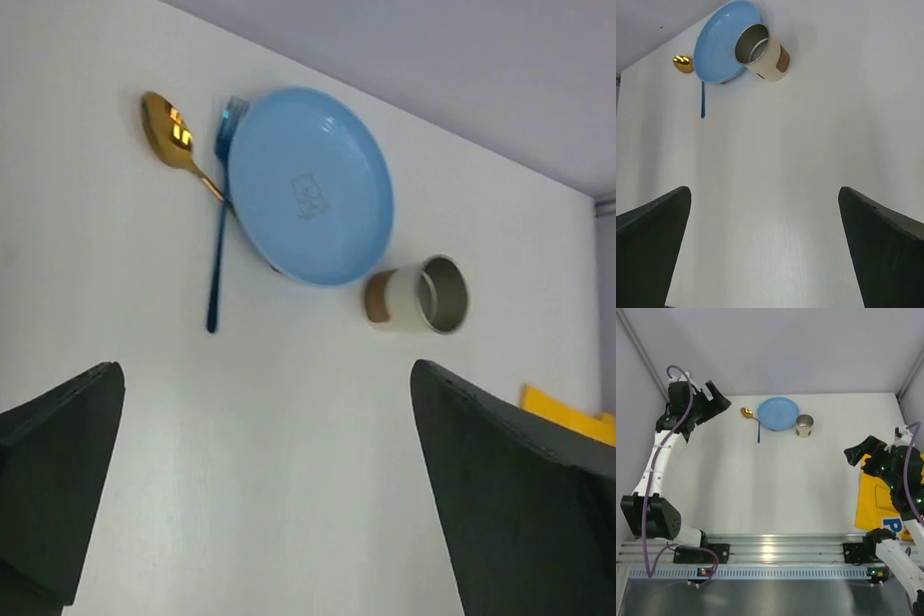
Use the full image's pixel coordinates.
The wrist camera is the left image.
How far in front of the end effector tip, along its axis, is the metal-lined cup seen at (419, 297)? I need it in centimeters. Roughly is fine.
27 centimeters
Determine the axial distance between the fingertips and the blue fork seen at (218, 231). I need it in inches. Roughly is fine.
11 inches
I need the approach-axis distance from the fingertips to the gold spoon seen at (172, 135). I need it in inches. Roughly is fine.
12 inches
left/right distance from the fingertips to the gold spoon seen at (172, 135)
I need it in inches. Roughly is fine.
left: 3 inches
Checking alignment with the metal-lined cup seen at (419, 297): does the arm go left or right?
right
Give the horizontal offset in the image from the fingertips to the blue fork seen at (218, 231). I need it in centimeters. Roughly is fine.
left: 4 centimeters
